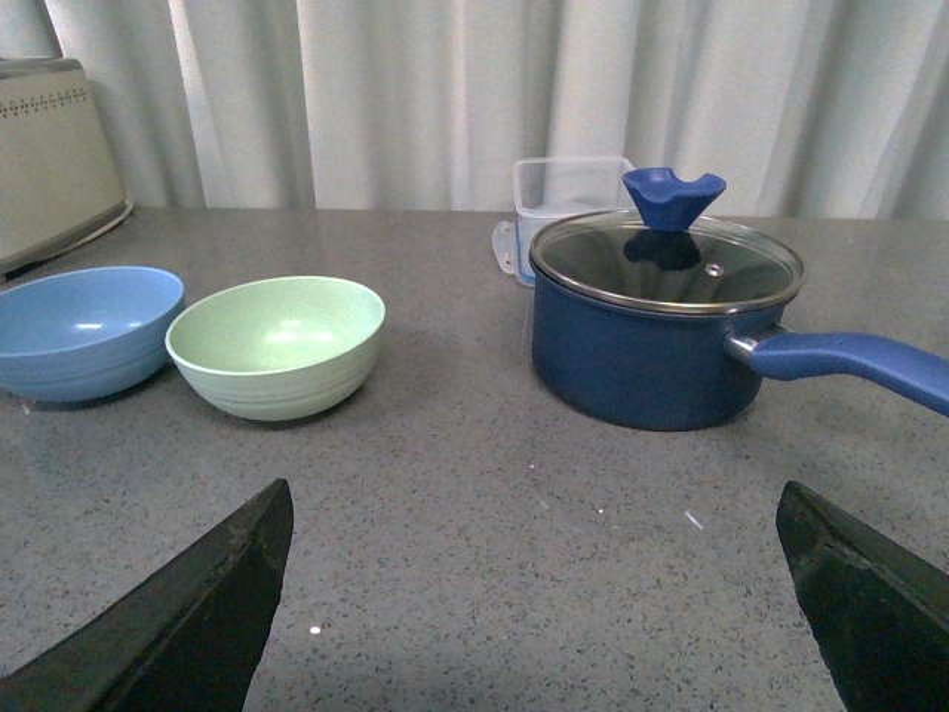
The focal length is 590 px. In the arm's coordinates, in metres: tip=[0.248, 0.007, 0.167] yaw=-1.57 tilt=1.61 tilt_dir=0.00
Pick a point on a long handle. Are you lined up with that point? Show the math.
Long handle: at (897, 367)
Where the gripper would land if it went straight down: below the picture
Error right in the picture ≈ 0.171 m
Error up in the picture ≈ 0.143 m
Picture right, in the arm's axes = (cos(yaw), sin(yaw)) = (cos(-1.57), sin(-1.57)) = (0.001, -1.000)
Picture up, in the arm's axes = (-sin(yaw), cos(yaw)) = (1.000, 0.001)
Move = error right × picture right + error up × picture up = 0.171 × (0.001, -1.000) + 0.143 × (1.000, 0.001) = (0.143, -0.171) m
New position = tip + move = (0.248, 0.007) + (0.143, -0.171) = (0.391, -0.164) m
Length of the move = √(0.143² + (-0.171)²) = 0.223 m
Lined up (within 0.02 m)? 0.223 ≥ 0.02, so no
